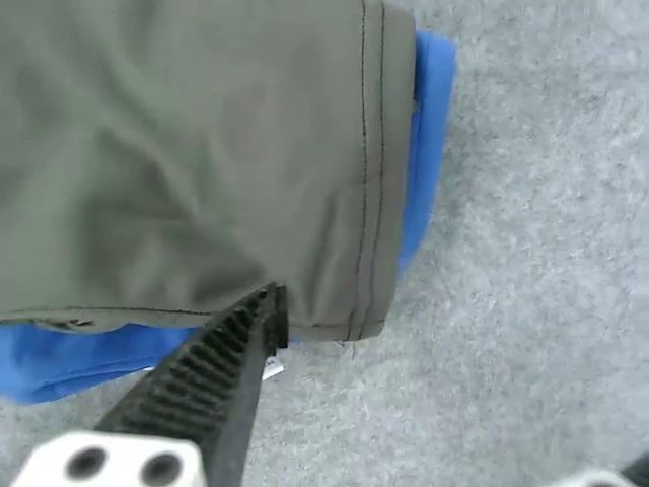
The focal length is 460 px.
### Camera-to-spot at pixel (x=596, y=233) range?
30.0 cm

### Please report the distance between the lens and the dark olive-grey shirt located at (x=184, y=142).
19.6 cm

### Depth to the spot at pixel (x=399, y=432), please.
30.0 cm

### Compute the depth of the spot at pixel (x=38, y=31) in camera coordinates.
18.5 cm

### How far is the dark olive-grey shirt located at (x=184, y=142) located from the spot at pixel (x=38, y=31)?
7.1 cm

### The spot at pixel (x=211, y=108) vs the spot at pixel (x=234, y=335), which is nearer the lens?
the spot at pixel (x=234, y=335)

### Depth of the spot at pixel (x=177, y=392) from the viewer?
9.0 cm

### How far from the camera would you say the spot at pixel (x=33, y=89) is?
19.0 cm

